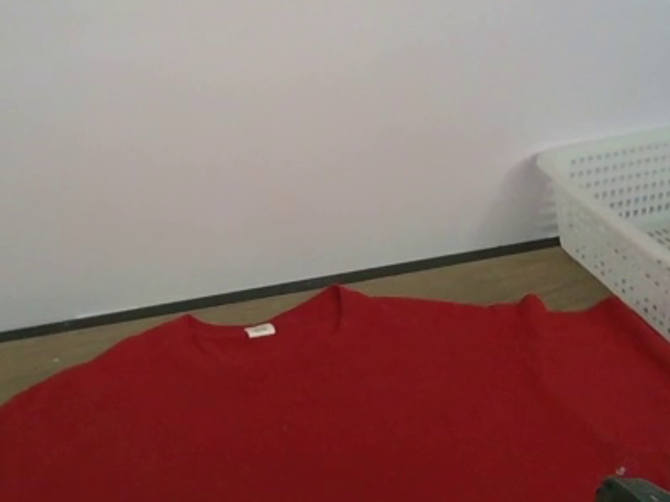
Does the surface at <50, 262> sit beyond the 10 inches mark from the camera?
Yes.
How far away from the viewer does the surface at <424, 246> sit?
30.0 inches.
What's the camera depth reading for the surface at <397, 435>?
20.8 inches.
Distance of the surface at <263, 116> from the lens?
24.6 inches.
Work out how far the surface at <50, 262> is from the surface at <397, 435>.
14.7 inches.
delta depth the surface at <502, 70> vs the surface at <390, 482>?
7.3 inches.
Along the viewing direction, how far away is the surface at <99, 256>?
25.5 inches.
